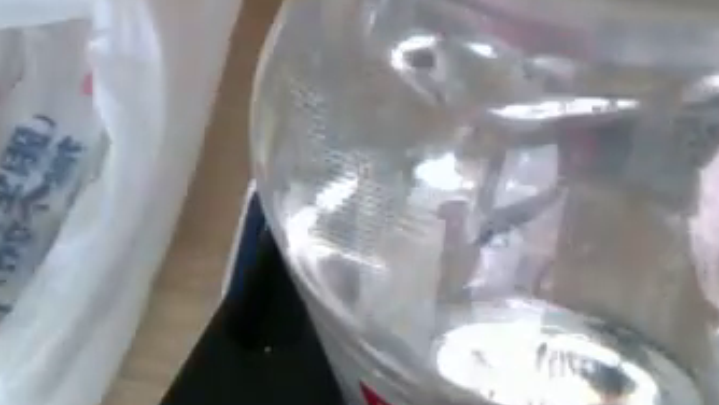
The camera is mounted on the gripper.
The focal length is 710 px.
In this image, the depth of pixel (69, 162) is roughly 19.6 in.
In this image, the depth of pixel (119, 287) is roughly 16.2 in.
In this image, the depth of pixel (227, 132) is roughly 18.4 in.
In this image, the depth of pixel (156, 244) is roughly 16.5 in.
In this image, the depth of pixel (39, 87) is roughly 19.8 in.
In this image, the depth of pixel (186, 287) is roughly 17.1 in.
